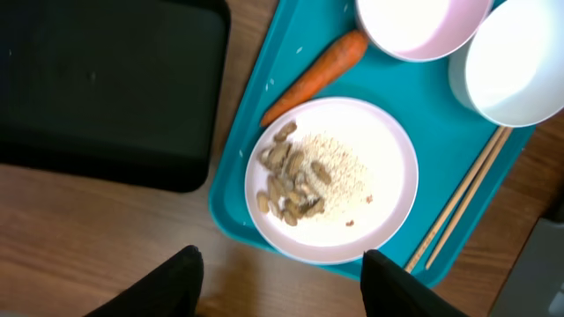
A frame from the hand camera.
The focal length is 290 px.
**Question:** Taking the chopsticks at <459, 195> as the fixed target, in which direction, right or left, must the carrot at <315, 75> travel within the frame?
**Answer:** right

**Question:** In the frame, is the plate at <387, 176> left or right of the gripper jaws?
**Answer:** right

**Question:** Picture-wise, is the chopsticks at <459, 195> up or down from the carrot at <315, 75>?
**Answer:** down

